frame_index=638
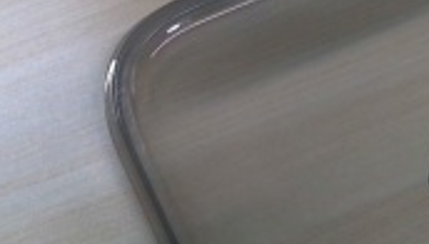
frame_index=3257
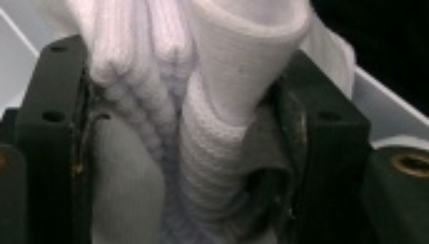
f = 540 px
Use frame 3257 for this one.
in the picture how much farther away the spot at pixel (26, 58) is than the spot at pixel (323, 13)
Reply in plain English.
The additional distance from the camera to the spot at pixel (26, 58), beyond the spot at pixel (323, 13), is 5.3 centimeters.

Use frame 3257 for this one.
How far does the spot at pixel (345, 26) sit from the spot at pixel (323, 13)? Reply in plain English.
The spot at pixel (345, 26) lies at a distance from the spot at pixel (323, 13) of about 0.8 centimeters.

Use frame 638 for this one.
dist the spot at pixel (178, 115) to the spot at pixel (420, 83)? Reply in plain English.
As the crow flies, the spot at pixel (178, 115) to the spot at pixel (420, 83) is 7.6 centimeters.

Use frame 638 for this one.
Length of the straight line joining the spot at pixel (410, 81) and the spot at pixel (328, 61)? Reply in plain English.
Going straight from the spot at pixel (410, 81) to the spot at pixel (328, 61) covers 2.5 centimeters.

